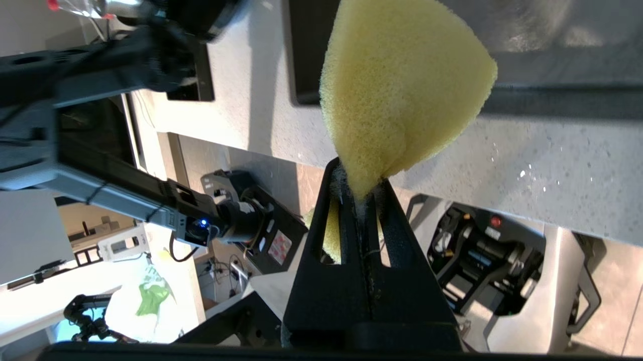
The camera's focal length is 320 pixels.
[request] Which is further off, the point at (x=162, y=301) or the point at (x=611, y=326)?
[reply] The point at (x=162, y=301)
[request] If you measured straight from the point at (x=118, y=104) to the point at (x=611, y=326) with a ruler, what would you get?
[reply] 186.5 cm
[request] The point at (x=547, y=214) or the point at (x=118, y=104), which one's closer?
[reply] The point at (x=547, y=214)
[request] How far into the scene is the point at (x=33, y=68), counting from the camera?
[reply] 35.1 cm
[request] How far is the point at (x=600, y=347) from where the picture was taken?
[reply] 103.6 cm
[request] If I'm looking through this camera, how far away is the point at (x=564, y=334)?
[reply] 90.9 cm
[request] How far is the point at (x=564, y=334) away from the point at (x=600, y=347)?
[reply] 26.9 cm
